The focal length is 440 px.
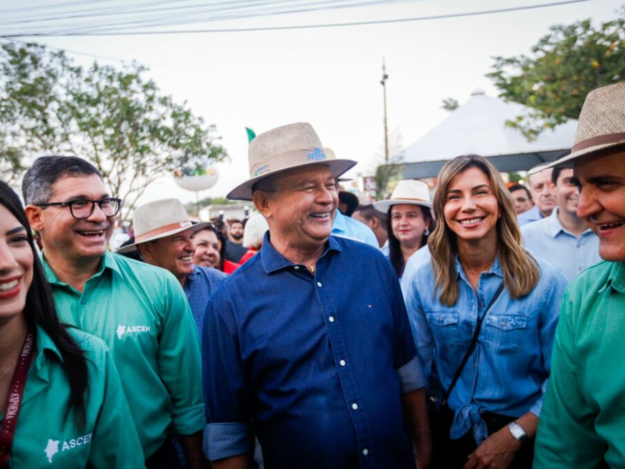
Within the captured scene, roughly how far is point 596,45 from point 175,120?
15.7m

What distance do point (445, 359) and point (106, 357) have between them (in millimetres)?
1959

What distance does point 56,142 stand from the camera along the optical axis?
17.1 meters

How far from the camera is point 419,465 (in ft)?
8.40

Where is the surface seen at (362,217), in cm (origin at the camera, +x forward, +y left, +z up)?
(647, -72, 25)

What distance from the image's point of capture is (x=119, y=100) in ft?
58.6

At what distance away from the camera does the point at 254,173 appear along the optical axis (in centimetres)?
248

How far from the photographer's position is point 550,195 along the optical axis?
19.1 ft

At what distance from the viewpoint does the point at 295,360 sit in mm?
2108

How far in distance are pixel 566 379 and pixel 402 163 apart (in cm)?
1067

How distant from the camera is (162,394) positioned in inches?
98.6

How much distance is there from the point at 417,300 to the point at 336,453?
122cm

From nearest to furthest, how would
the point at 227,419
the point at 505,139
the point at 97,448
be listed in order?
the point at 97,448
the point at 227,419
the point at 505,139

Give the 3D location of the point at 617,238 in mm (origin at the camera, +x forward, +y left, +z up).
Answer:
(1677, -1133, -14)

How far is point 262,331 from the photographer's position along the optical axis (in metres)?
2.16

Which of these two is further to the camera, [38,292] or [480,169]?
[480,169]

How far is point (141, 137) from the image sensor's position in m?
18.6

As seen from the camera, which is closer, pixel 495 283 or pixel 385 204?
pixel 495 283

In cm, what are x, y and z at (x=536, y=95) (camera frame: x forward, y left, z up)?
(1425, -711, 443)

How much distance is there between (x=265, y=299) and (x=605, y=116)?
1.62 m

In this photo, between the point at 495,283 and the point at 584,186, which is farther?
the point at 495,283

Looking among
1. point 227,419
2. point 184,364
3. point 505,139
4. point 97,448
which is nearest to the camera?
point 97,448

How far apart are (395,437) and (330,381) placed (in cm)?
43
